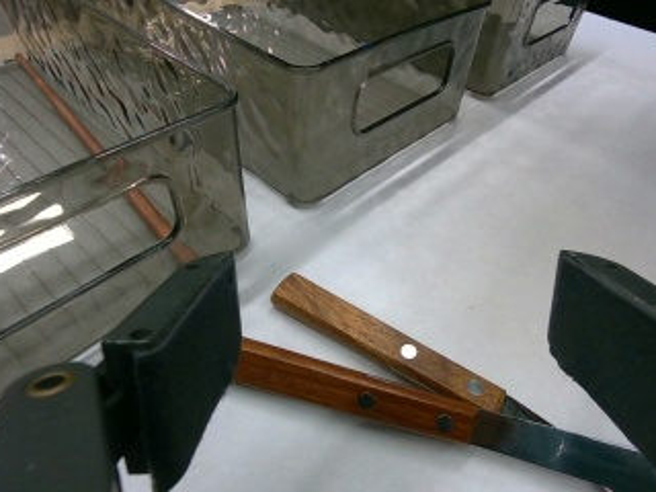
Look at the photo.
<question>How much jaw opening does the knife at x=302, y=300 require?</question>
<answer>1.4cm.</answer>
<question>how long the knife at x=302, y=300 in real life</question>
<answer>10.3cm.</answer>
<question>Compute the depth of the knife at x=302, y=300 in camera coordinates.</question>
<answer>18.1cm.</answer>
